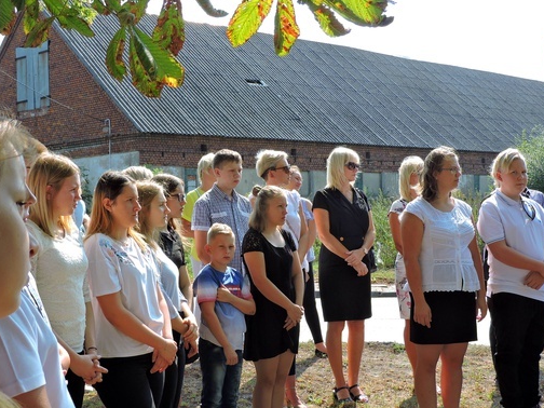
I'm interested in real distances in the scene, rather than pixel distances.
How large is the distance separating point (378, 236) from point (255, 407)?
52.4ft

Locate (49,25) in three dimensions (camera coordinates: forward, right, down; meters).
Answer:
(2.54, -0.76, -0.61)

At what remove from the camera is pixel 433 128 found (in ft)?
123

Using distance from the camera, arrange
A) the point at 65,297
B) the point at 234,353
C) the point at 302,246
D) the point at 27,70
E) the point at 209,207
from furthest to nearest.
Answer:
the point at 27,70 → the point at 302,246 → the point at 209,207 → the point at 234,353 → the point at 65,297

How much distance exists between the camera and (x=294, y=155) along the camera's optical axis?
99.8ft

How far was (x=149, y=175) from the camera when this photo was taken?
5.02 metres

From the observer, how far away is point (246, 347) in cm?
535

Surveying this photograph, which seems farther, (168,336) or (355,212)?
(355,212)

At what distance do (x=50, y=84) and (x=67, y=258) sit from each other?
26820 millimetres

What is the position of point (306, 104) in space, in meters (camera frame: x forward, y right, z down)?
(33.31, 1.50, -4.41)

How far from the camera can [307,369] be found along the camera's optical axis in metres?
7.95

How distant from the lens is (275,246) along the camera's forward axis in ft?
18.1

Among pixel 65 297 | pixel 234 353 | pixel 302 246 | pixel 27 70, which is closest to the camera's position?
pixel 65 297

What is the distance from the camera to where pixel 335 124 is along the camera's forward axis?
33.1 meters

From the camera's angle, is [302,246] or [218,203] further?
[302,246]

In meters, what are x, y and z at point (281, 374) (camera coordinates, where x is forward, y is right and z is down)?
(5.40, 0.07, 1.22)

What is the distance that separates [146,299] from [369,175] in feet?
97.3

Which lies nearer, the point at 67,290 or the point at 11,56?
the point at 67,290

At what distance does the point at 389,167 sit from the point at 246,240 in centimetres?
2911

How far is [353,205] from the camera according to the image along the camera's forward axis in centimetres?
699

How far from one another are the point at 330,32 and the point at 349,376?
17.4ft

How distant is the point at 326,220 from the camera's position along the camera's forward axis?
6.83 m

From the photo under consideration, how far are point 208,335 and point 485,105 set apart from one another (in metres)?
40.5
